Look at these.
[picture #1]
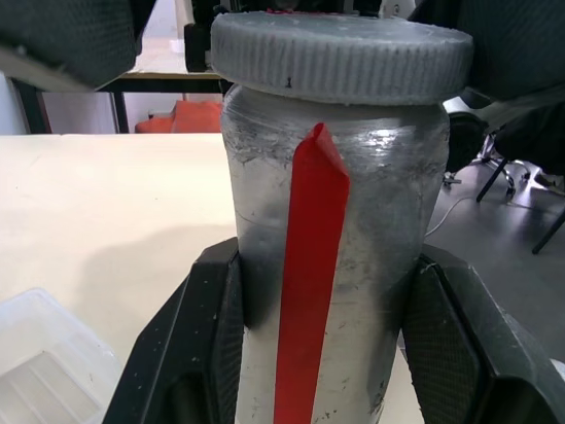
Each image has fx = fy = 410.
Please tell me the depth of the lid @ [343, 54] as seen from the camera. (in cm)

around 5.8 centimeters

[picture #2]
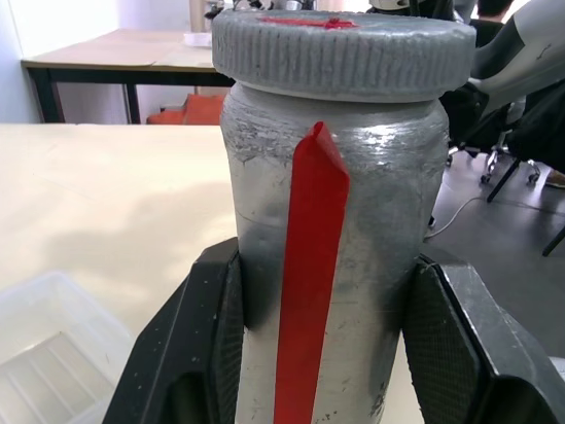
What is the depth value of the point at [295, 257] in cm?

around 7.3 centimeters

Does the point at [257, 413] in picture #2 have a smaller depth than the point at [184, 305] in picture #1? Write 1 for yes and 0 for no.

0

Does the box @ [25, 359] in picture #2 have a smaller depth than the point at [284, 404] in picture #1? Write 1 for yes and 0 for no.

0

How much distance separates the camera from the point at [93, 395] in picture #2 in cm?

around 26.2 centimeters

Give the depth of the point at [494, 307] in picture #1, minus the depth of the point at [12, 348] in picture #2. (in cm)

-22.5 centimeters

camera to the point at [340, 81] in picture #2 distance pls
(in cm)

around 6.1 centimeters

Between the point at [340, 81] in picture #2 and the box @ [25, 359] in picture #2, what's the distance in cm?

around 31.8 centimeters

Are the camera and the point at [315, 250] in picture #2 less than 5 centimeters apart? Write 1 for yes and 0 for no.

0

